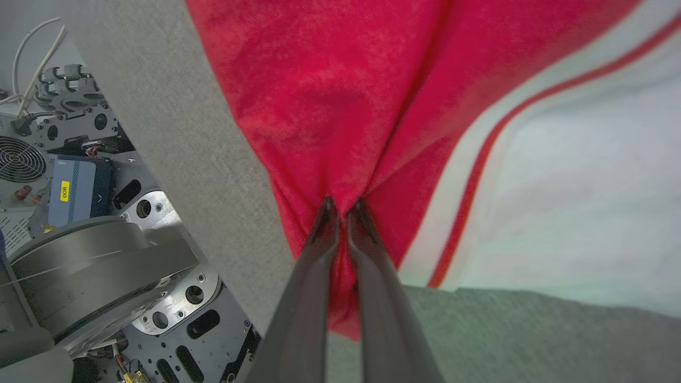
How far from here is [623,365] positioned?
0.301 ft

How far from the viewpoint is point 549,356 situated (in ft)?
0.322

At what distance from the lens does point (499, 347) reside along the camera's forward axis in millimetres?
102

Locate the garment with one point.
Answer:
[346,96]

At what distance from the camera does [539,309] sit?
98 mm

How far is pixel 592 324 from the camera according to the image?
94mm

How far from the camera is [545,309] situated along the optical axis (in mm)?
98

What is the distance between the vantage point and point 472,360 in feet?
0.343

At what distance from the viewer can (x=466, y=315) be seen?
103mm
